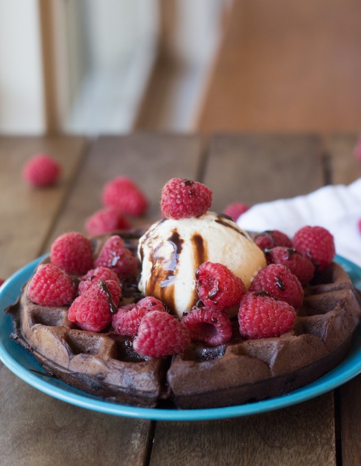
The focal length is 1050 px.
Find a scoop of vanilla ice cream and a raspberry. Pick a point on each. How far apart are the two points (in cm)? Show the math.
Scoop of vanilla ice cream: pixel (188, 254), depth ≈ 45.3 cm
Raspberry: pixel (264, 316), depth ≈ 42.1 cm
Gap in the image plane ≈ 3.9 cm
Depth gap = 45.3 − 42.1 = 3.2 cm
Straight-line distance = √(gap in the image plane² + depth gap²) = √(3.9² + 3.2²) = 5.0 cm
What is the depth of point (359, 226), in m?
0.566
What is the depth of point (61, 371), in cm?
42.4
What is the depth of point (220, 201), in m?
0.657
